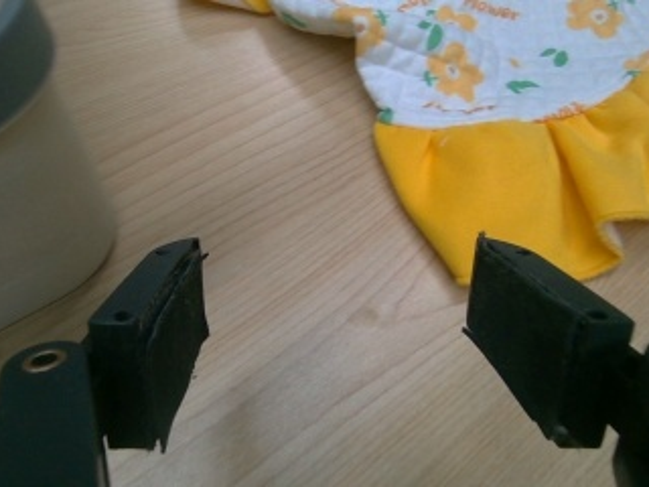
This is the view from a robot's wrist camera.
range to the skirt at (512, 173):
7 inches
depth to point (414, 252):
7 inches
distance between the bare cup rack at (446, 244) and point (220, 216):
not visible
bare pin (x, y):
not in the image
